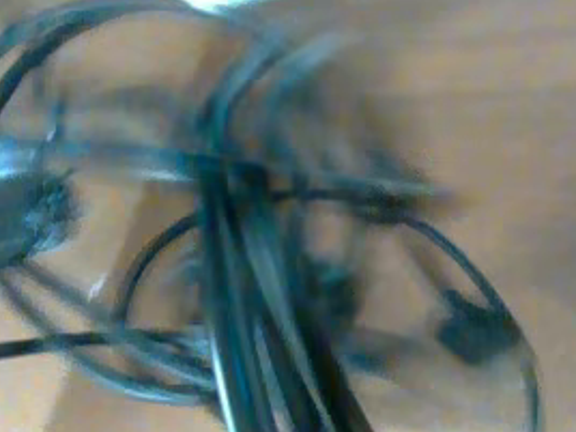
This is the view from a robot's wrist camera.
The camera is separated from the spot at 177,409 by 69.8 cm.
Of the spot at 525,428 and the spot at 99,420, the more remote from the camera is the spot at 99,420.
The spot at 456,293 is at a depth of 48.1 cm.
The spot at 495,190 and the spot at 360,329 are 15.1 cm apart.
Relative to the camera, the spot at 360,329 sits at a depth of 54.2 cm.
